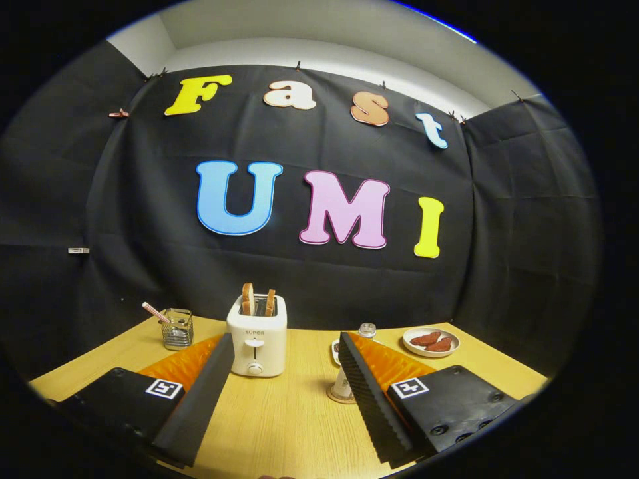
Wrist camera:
Input: What distance separates the coaster seen at (340, 400) from the camera? Answer in m.
Output: around 0.298 m
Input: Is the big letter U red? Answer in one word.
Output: No
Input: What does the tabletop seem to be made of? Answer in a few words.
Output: Light-colored wood
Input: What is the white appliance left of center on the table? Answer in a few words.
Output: A toaster
Input: How far does the surface at (462, 336) sit from the surface at (178, 166)? Answer in m.
Output: around 1.287 m
